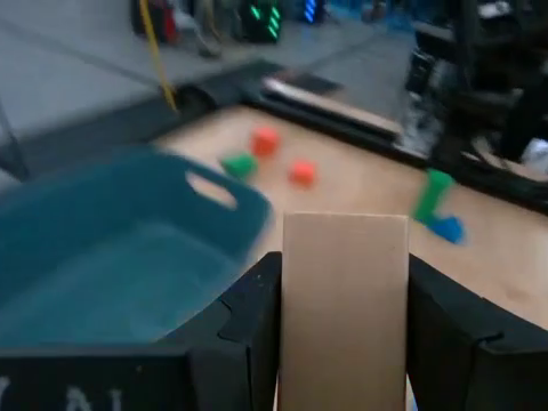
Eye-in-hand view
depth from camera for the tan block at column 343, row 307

8.4 cm

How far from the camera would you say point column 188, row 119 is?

56.8 cm

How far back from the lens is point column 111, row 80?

307.7 cm

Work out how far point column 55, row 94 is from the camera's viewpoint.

270.8 cm

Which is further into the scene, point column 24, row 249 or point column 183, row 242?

point column 183, row 242

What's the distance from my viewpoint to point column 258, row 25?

469.8 cm

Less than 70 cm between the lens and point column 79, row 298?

yes

